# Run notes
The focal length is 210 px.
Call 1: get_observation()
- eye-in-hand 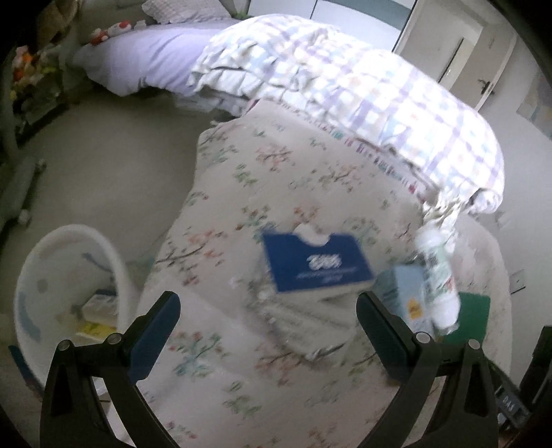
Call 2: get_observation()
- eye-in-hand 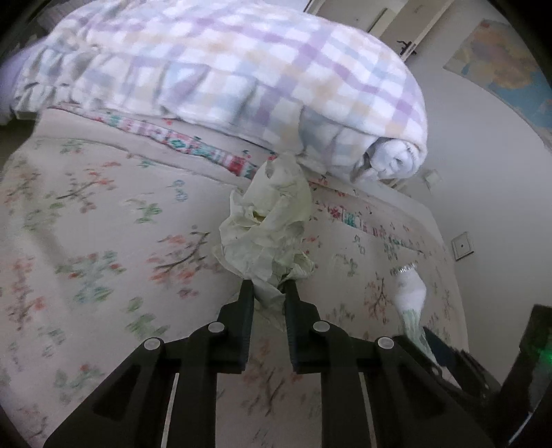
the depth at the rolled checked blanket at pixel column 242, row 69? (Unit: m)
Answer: 0.141 m
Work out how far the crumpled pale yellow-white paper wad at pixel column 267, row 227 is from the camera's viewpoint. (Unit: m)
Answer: 0.116 m
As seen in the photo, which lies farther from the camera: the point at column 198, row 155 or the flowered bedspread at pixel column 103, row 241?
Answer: The point at column 198, row 155
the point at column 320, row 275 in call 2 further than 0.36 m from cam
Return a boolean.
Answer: False
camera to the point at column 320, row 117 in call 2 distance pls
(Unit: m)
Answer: 0.171 m
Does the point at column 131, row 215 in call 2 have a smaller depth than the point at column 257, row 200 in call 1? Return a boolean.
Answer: True
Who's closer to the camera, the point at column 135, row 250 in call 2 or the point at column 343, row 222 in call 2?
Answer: The point at column 135, row 250 in call 2
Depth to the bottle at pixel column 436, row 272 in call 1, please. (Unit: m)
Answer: 0.150 m
